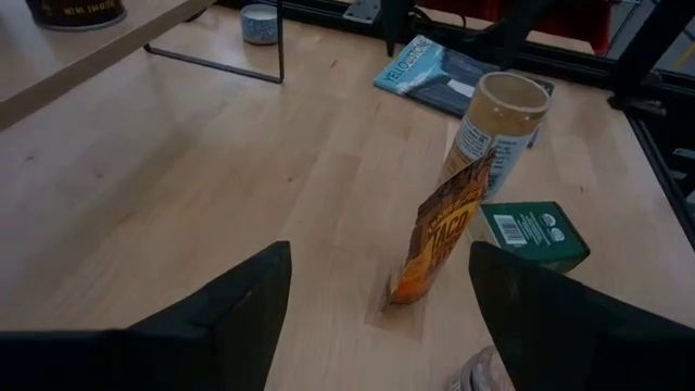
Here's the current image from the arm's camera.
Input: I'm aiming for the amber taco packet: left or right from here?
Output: right
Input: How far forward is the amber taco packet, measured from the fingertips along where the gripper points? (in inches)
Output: 3.5 inches
